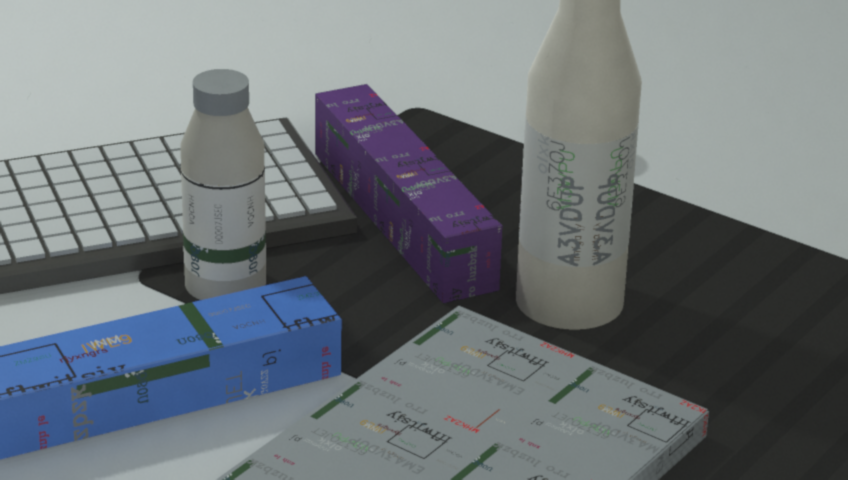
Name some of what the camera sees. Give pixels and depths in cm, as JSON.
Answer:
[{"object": "box", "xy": [408, 193], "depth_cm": 127.4}]

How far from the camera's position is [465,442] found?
111.7 cm

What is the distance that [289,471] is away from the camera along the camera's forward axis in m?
1.093

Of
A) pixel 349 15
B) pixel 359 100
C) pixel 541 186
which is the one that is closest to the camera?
pixel 541 186

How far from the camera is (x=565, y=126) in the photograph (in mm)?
1175

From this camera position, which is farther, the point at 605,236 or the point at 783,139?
the point at 783,139

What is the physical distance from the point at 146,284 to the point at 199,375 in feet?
0.425

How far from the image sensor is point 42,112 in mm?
1442

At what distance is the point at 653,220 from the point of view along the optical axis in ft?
4.400

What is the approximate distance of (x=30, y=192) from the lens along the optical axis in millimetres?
1317

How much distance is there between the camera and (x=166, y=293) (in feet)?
4.129

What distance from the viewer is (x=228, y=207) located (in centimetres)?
121.9

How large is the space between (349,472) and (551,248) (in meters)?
0.193

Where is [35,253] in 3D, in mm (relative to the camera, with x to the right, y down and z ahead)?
(-216, 7, 1259)

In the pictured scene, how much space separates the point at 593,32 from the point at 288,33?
1.416 feet

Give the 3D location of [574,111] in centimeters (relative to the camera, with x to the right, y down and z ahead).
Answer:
(7.8, -6.6, 117.0)

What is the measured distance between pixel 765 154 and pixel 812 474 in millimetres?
336

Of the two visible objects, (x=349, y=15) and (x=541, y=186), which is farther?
(x=349, y=15)
